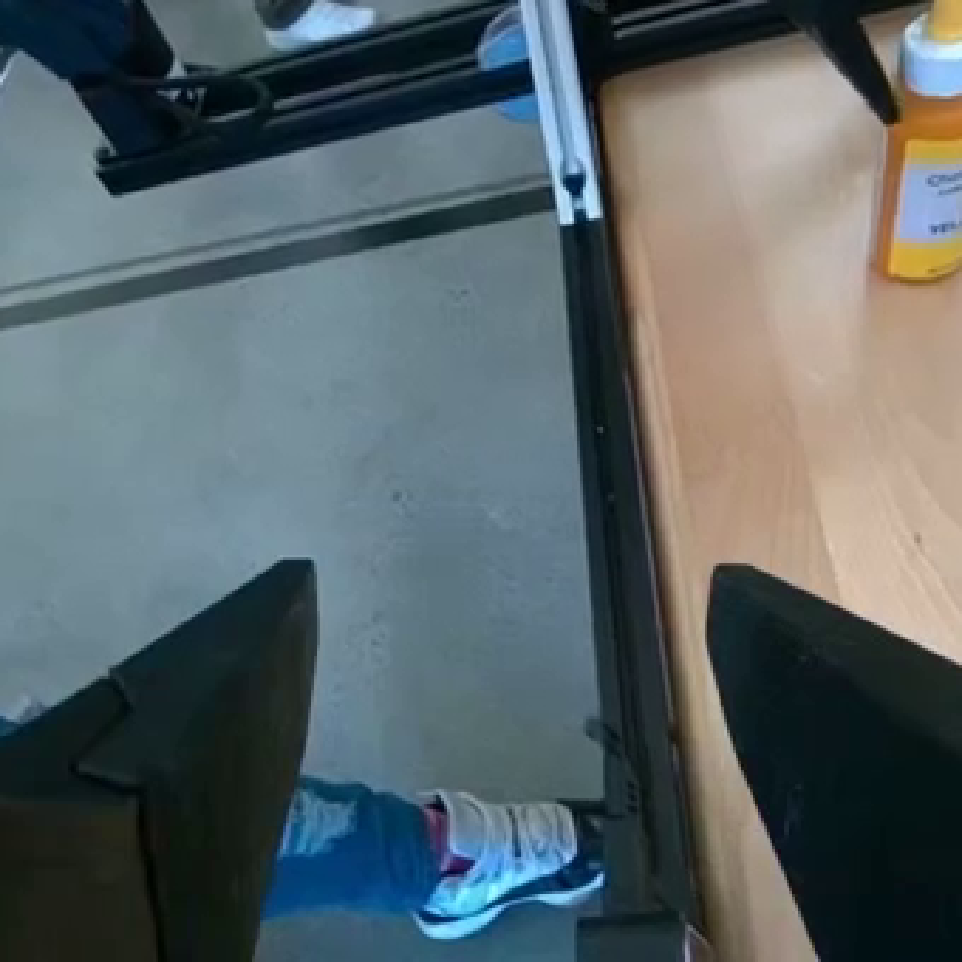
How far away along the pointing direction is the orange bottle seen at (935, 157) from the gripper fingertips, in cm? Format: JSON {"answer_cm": 22.1}
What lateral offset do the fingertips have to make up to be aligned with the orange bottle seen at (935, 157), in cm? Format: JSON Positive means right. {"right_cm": 15.3}
